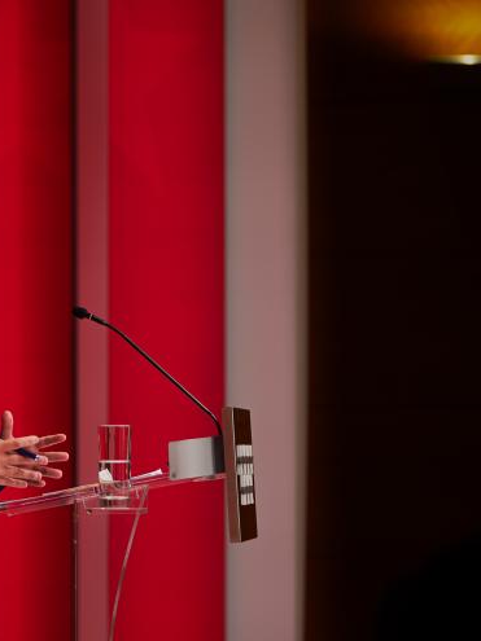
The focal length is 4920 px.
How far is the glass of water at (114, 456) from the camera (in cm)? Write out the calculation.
Opposite edges: (115, 424), (114, 481)
Real size ≈ 11.1 cm
Apparent size = √((115 − 114)² + (481 − 424)²) = 57 px
Depth = focal length × real size / apparent size = 4920 × 11.1 / 57 = 958.1 cm
